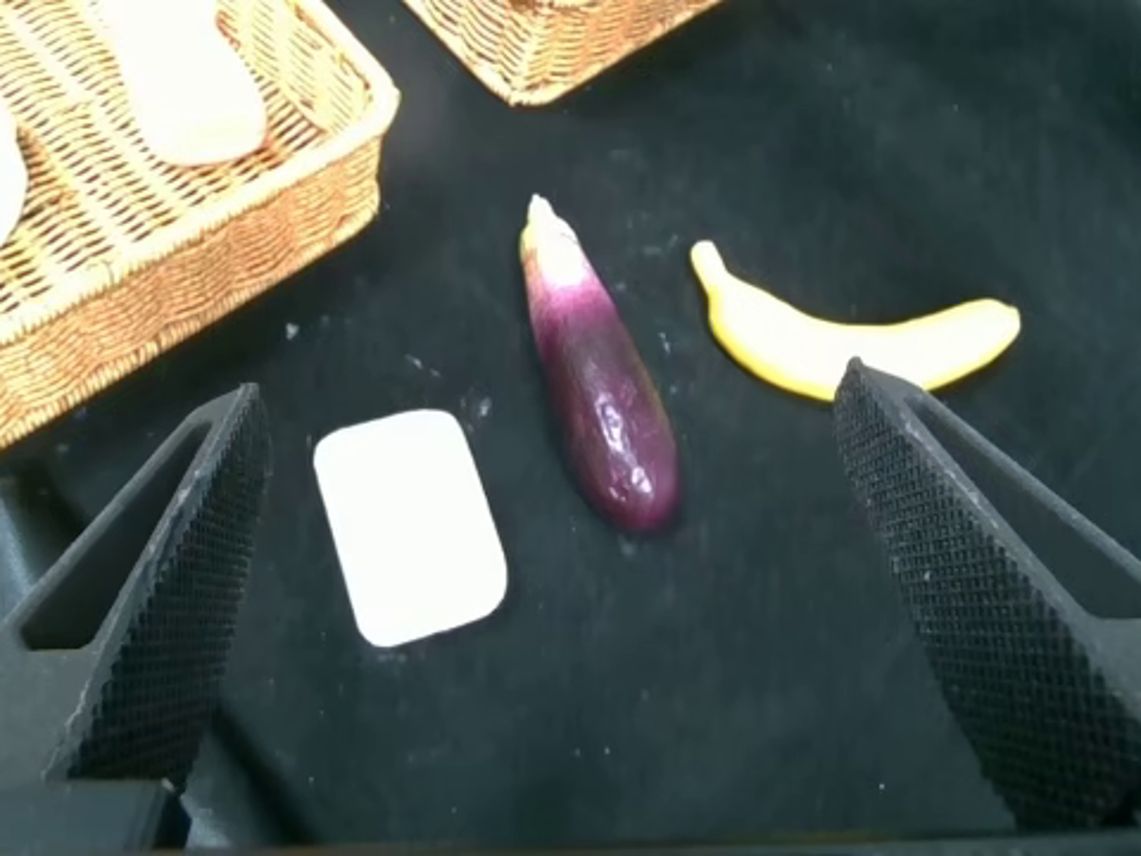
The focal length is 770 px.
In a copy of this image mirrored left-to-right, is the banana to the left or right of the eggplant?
left
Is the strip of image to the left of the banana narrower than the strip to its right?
no
